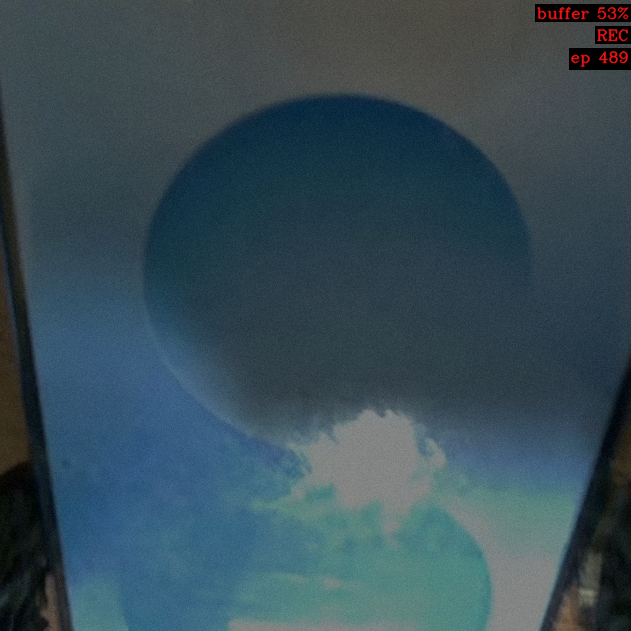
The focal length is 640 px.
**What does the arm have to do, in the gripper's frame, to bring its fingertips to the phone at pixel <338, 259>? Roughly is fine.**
0 cm right, then 4 cm up, then 1 cm back

